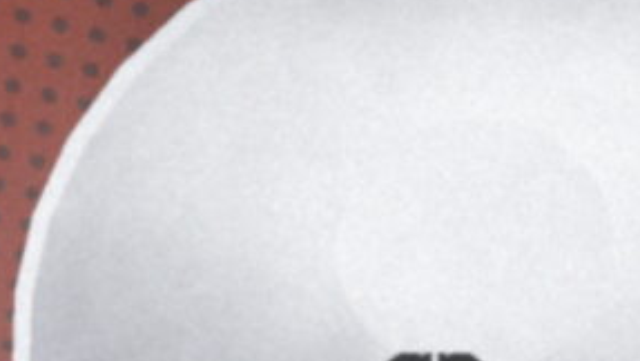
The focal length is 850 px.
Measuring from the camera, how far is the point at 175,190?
0.210 metres

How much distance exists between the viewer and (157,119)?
0.187 m

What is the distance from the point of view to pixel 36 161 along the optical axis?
9.81 inches

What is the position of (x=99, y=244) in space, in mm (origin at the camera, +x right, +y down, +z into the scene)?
(-47, 14, 195)

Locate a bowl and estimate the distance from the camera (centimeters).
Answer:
(509, 194), 23.3 centimeters

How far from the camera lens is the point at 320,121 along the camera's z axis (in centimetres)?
22.5

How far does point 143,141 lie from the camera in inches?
7.44

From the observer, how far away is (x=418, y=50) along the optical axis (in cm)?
21.3

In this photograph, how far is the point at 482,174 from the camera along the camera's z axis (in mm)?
232

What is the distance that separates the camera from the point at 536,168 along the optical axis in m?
0.230
